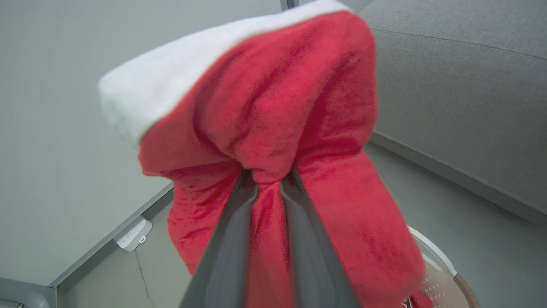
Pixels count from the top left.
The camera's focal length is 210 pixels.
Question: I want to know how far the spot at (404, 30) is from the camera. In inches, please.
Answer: approx. 13.7 inches

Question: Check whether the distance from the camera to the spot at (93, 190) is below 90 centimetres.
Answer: yes

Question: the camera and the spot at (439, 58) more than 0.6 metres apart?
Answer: no

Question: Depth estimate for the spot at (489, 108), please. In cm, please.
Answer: approx. 29.0 centimetres

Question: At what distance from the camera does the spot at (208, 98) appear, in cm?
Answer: approx. 6.8 centimetres

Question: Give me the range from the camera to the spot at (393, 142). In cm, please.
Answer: approx. 47.9 centimetres

